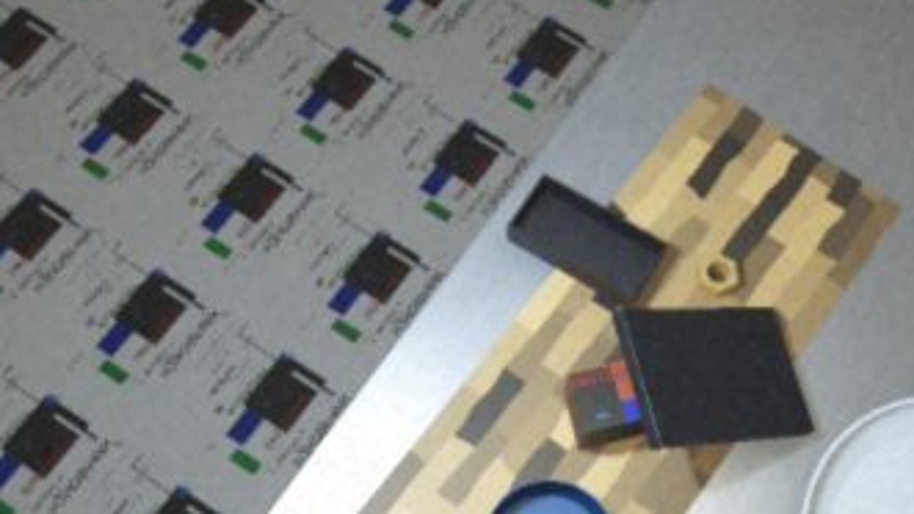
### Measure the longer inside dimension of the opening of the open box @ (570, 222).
approx. 12.2 cm

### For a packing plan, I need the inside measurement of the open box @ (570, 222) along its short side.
approx. 5.7 cm

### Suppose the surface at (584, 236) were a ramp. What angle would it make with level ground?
approx. 1 deg

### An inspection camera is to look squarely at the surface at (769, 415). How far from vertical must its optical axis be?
approx. 29 deg

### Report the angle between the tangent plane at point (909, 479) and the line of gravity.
approx. 90 deg

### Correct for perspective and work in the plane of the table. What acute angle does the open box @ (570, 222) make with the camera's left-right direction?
approx. 33 deg

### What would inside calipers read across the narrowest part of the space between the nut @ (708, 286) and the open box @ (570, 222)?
approx. 3.1 cm

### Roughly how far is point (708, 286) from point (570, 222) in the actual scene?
approx. 13.5 cm

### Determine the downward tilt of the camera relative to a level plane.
approx. 66 deg

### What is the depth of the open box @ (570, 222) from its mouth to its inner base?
approx. 2.7 cm

